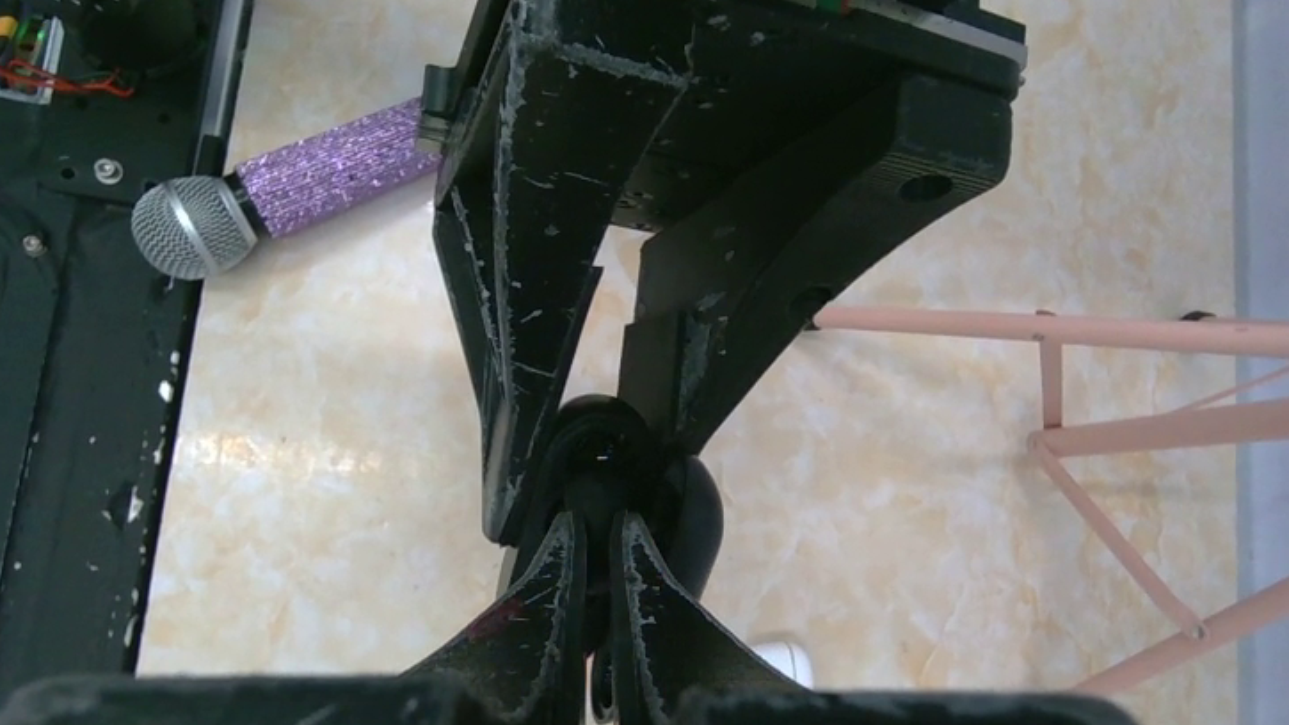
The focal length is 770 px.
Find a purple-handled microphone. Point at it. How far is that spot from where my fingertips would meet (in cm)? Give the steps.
Where the fingertips would meet: at (604, 533), depth: about 14.9 cm
Purple-handled microphone: at (201, 217), depth: about 37.8 cm
Ahead = object depth - fingertip depth = 37.8 - 14.9 = 22.9 cm
Right of the fingertips: about -20.6 cm
Down from the fingertips: about -12.4 cm
Distance = sqrt(ahead^2 + right^2 + down^2) = sqrt(22.9^2 + (-20.6)^2 + (-12.4)^2) = 33.2 cm
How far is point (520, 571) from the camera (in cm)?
17.1
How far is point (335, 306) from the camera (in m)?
0.432
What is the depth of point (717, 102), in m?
0.119
